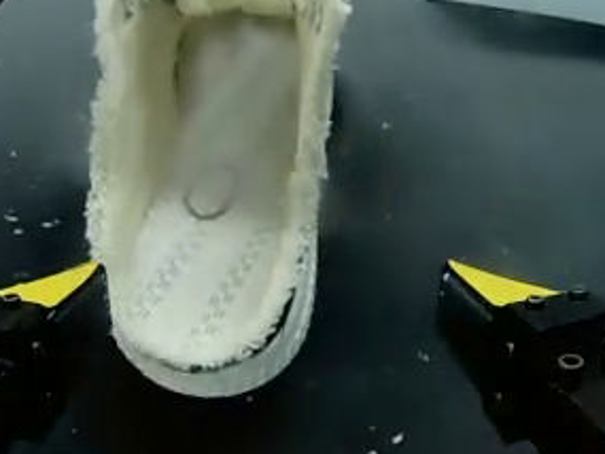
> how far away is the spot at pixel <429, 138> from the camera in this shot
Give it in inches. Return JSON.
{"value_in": 9.8}
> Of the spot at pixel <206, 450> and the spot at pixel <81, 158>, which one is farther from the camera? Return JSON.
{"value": "spot at pixel <81, 158>"}
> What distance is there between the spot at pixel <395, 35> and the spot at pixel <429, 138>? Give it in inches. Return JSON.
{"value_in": 4.5}
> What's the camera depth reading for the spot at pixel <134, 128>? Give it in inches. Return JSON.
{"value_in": 6.4}
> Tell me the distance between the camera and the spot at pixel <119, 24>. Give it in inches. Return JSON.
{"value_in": 5.4}
